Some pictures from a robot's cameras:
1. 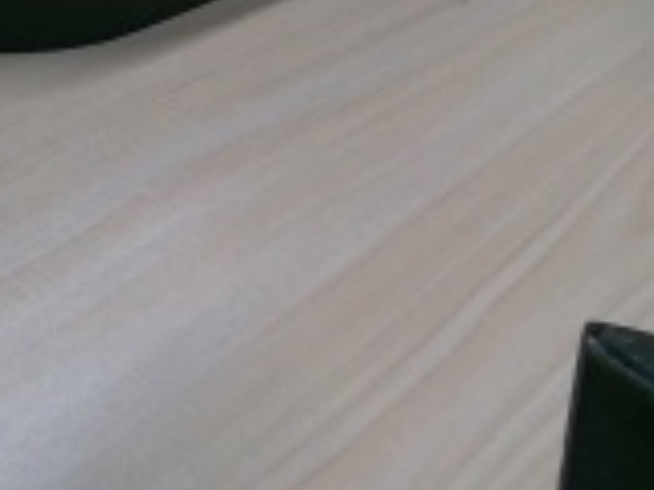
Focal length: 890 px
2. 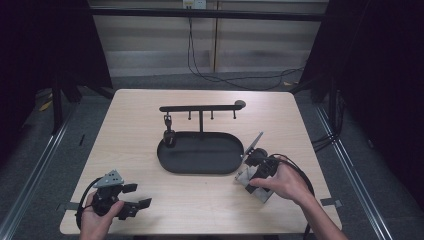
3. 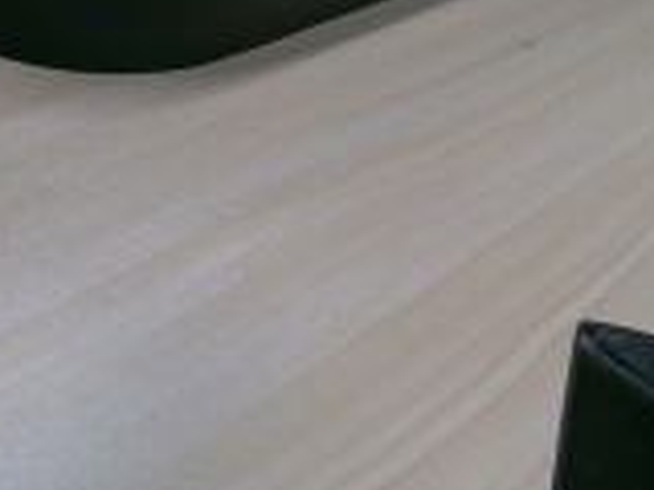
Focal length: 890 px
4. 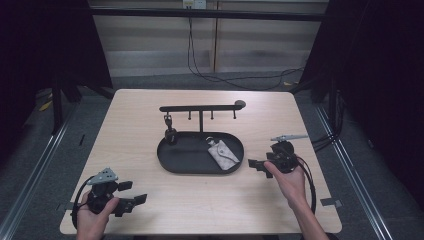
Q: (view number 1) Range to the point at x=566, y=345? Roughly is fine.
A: 21 cm
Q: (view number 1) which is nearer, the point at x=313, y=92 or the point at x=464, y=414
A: The point at x=464, y=414
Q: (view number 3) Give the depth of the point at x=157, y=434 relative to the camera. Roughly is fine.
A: 16 cm
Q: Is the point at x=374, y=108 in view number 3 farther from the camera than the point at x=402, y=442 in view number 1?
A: Yes
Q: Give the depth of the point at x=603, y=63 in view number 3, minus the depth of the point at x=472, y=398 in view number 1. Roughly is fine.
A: 10 cm
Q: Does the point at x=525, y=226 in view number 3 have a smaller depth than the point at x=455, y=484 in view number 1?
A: No
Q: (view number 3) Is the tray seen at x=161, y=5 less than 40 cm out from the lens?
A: Yes
